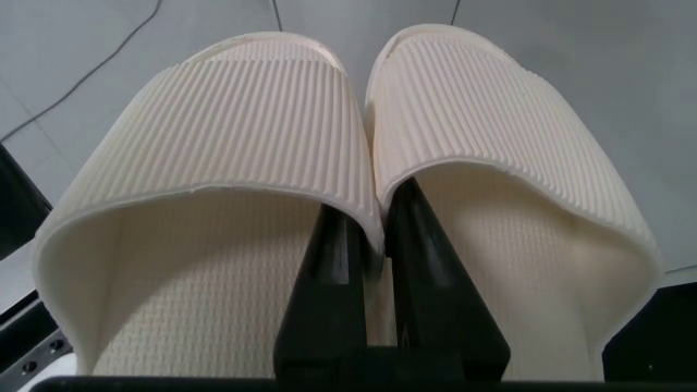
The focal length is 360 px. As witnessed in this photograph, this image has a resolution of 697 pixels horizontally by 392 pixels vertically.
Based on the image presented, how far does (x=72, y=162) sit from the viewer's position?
790 millimetres

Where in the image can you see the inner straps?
(370,163)
